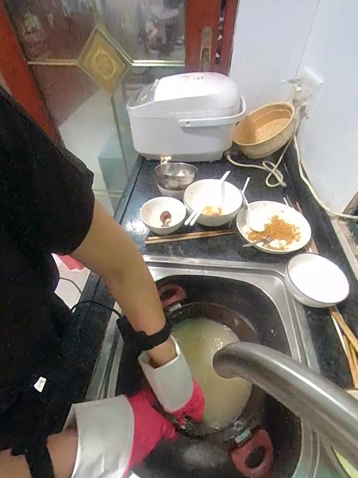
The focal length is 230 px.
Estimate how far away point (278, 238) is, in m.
0.56
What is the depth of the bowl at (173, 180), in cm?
63.9
